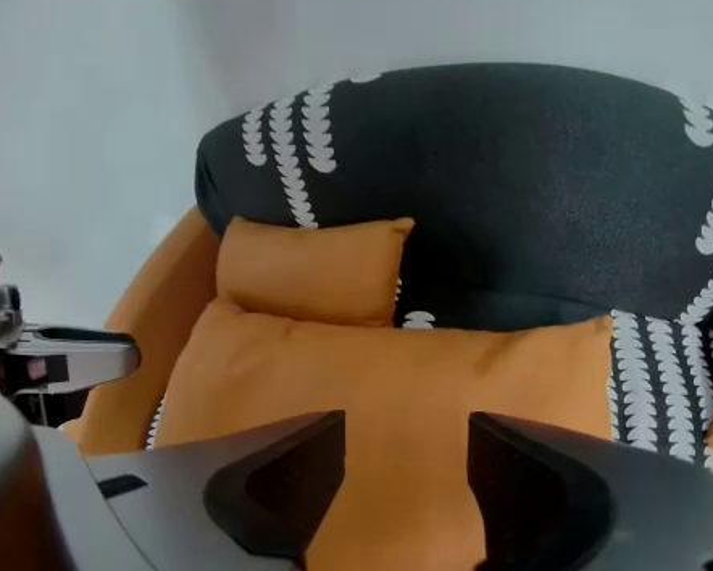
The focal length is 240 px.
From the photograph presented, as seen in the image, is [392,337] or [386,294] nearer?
[392,337]

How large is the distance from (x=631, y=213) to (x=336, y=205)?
35.4 centimetres

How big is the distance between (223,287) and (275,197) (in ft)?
0.57

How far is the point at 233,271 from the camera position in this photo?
1.307 ft

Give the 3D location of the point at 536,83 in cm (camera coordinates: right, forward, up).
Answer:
(14.9, 14.2, 18.7)

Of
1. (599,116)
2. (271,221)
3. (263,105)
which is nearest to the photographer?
(599,116)

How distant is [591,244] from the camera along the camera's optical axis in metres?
0.19

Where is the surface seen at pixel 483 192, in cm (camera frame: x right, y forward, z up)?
(13.1, 22.5, 10.1)

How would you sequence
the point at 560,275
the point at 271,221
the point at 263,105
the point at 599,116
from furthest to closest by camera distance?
1. the point at 271,221
2. the point at 263,105
3. the point at 560,275
4. the point at 599,116

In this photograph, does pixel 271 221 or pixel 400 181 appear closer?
pixel 400 181

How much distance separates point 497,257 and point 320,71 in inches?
13.03

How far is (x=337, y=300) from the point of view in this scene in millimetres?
307

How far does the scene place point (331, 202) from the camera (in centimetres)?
33.3

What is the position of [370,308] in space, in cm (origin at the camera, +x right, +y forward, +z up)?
(1.7, 30.3, -2.9)

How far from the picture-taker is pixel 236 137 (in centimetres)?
35.4

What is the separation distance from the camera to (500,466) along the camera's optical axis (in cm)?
5.7

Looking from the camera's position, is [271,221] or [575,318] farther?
[271,221]

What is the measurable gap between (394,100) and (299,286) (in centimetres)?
24.8

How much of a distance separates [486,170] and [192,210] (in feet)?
1.73

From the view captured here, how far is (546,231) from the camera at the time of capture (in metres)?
0.21

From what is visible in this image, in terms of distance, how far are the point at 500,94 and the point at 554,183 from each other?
0.10 meters

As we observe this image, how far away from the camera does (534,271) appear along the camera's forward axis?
0.24m

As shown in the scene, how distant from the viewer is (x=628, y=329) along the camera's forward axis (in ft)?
0.59
